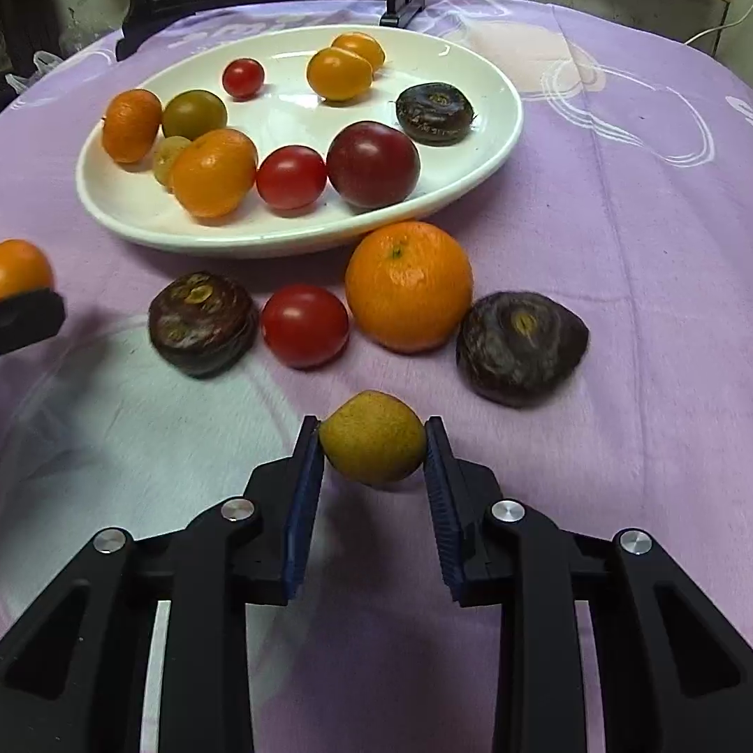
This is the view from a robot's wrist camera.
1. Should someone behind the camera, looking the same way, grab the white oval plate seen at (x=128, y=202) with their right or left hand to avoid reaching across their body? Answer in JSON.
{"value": "left"}
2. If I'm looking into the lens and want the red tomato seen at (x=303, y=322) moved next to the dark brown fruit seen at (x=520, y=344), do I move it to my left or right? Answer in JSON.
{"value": "left"}
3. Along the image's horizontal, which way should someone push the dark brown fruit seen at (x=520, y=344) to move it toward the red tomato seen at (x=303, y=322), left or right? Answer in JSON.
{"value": "left"}
